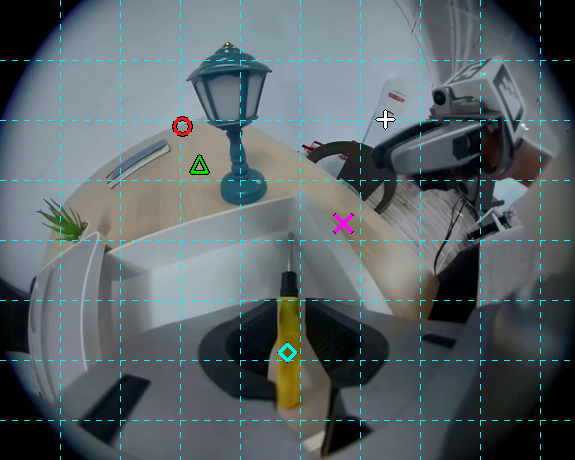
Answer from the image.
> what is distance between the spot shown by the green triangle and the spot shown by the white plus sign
200.9 cm
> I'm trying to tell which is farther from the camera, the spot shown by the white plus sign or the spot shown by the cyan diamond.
the spot shown by the white plus sign
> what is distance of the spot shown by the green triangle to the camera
24.6 cm
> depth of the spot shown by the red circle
41.5 cm
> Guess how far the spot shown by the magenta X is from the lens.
19.5 cm
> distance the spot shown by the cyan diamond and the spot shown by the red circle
80.8 cm
